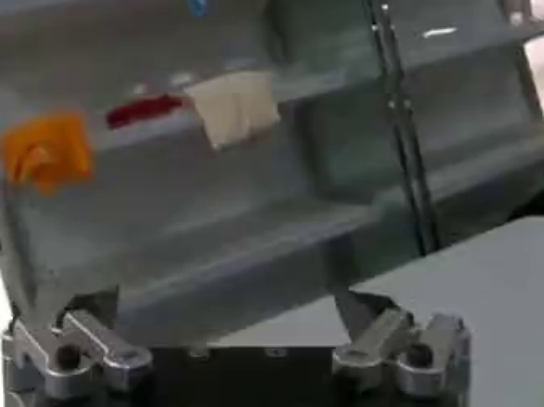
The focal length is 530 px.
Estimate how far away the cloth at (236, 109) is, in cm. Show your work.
True span ≈ 15.3 cm
Edges: (226, 76), (246, 137)
Span in pixels = sqrt((246 - 226)^2 + (137 - 76)^2) = 64 px
Distance = focal length * true span / span in pixels = 530 * 15.3 / 64 = 126.7 cm
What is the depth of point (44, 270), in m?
1.486
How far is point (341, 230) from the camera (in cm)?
133.6
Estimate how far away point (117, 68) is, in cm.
157.0
